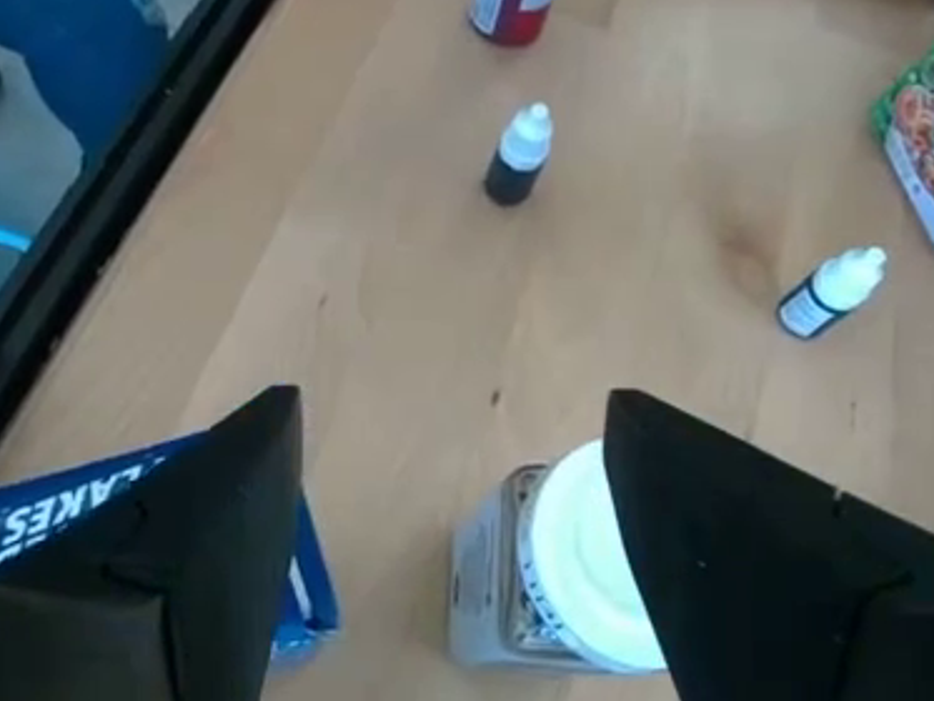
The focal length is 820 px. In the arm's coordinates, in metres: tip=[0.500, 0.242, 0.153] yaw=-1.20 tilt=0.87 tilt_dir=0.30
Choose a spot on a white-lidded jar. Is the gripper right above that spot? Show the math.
White-lidded jar: pixel (554, 577)
Where the gripper would land: (378, 598)
Error right in the image ≈ 0.027 m
Error up in the image ≈ -0.010 m, ignoring height (the point only appears above the landing spot because of the viewpoint)
Image right, in the arm's axes = (cos(yaw), sin(yaw)) = (cos(-1.20), sin(-1.20)) = (0.362, -0.932)
Image up, in the arm's axes = (-sin(yaw), cos(yaw)) = (0.932, 0.362)
Move = error right · image right + error up · image up = 0.027 · (0.362, -0.932) + (-0.010) · (0.932, 0.362) = (0.000, -0.029) m
Goal = tip + move = (0.500, 0.242) + (0.000, -0.029) = (0.500, 0.213) m
Distance to move = √(0.000² + (-0.029)²) = 0.029 m
Lined up (within 0.02 m)? 0.029 ≥ 0.02, so no
